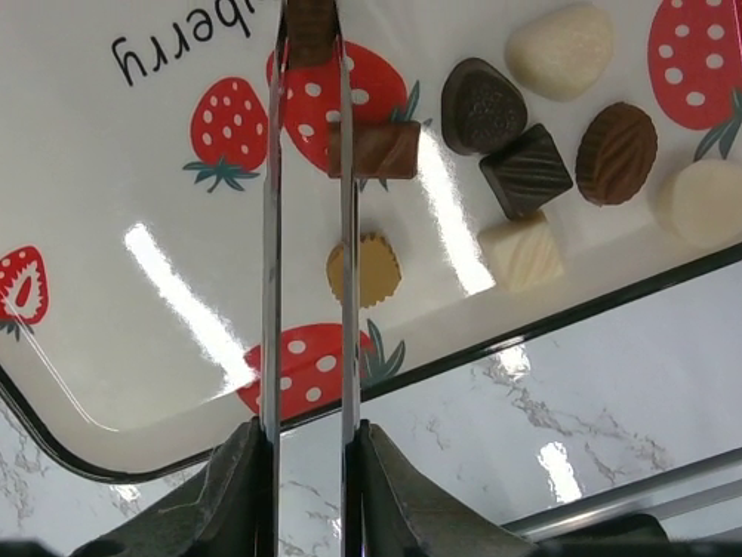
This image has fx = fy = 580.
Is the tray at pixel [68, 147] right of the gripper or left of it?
Left
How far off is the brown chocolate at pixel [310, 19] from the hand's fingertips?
Approx. 14 cm
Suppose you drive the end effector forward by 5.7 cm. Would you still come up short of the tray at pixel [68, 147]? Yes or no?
Yes
